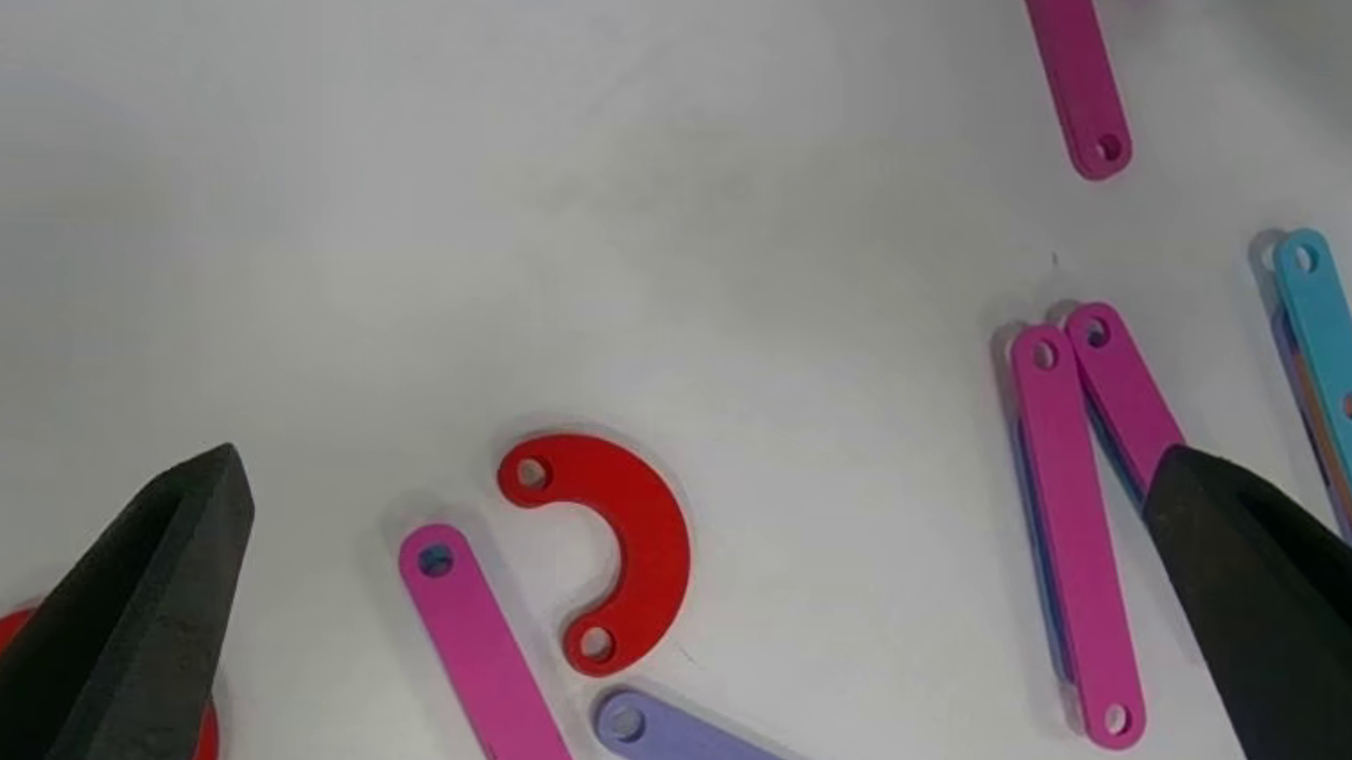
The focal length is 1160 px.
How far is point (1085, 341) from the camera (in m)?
0.352
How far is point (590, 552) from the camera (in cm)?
32.7
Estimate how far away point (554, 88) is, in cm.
33.2
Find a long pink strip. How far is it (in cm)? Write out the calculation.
Position in the image: (1064, 472)
Edge pixels: (1033, 326), (1117, 748)
Apparent span = √((1117 - 1033)² + (748 - 326)²) = 430 px
Physical span ≈ 13.1 cm
Depth = focal length × physical span / apparent span = 1160 × 13.1 / 430 = 35.3 cm
